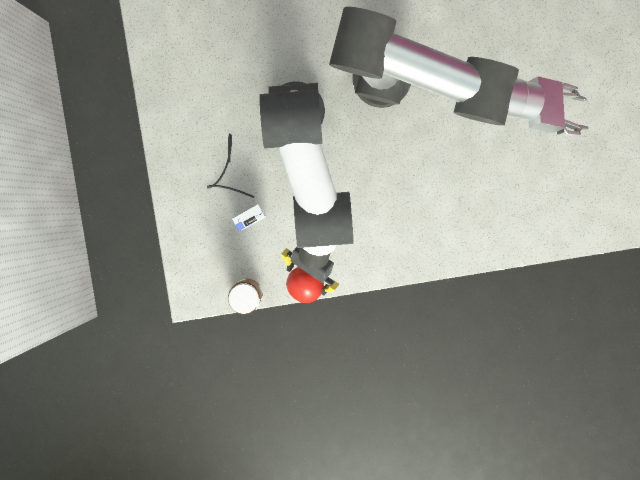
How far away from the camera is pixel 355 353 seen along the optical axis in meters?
3.960

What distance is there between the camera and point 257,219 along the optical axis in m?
2.916

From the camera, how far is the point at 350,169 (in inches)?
118.36

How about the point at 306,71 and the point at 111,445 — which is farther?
the point at 111,445

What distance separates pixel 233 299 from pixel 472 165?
0.616 m

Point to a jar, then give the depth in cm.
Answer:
[245, 296], 286.1 cm

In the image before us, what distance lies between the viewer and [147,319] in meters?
3.961

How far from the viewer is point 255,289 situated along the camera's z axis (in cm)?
286.7

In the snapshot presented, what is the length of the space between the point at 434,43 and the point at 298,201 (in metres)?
0.707

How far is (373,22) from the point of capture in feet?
7.921

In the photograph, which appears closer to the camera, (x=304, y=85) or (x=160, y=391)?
(x=304, y=85)

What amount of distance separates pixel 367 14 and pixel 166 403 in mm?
1865

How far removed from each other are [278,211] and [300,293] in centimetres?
36.7

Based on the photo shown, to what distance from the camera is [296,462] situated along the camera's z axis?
13.023ft

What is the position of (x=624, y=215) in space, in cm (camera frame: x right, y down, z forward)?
(67.8, -5.5, 300.6)

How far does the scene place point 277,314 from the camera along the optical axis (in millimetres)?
3958

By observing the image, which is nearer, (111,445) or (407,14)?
(407,14)

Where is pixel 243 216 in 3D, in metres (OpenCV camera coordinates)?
(-0.165, -0.051, 2.916)
